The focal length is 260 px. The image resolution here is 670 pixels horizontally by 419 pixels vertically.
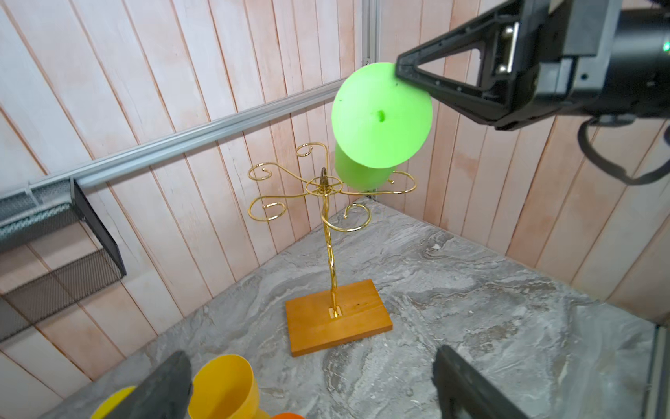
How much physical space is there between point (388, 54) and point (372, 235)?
0.484 metres

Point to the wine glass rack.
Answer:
(337,319)

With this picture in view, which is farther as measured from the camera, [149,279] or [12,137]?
[149,279]

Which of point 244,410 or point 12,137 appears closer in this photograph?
point 244,410

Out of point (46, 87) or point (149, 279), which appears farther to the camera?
point (149, 279)

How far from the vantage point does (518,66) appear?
180 millimetres

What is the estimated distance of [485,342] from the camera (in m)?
0.537

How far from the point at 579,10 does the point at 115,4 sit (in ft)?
1.881

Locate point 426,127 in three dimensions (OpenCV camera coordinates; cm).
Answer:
(6.8, -5.8, 20.9)

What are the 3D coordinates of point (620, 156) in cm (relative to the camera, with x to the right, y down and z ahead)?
(53.2, -9.3, 55.0)

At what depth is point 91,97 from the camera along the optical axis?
401 mm

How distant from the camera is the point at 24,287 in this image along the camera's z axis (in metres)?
0.367

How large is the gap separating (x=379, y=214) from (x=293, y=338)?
475 millimetres

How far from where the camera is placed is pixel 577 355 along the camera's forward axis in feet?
1.683

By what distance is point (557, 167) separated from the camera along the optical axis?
620 millimetres

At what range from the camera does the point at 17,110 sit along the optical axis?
0.345 m

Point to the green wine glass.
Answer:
(380,119)

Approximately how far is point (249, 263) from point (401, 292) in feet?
1.341

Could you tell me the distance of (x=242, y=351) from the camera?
1.764 ft
